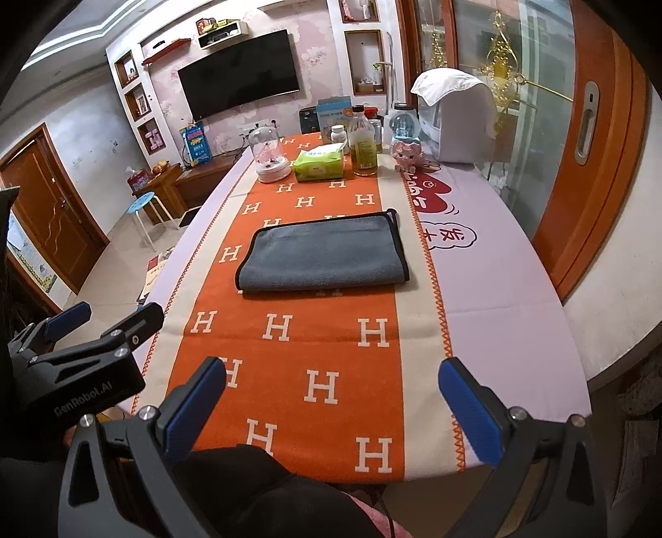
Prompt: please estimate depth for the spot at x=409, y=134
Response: Approximately 65.3 centimetres.

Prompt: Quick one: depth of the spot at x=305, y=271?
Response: 44.0 centimetres or so.

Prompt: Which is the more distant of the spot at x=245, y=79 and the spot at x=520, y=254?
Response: That's the spot at x=245, y=79.

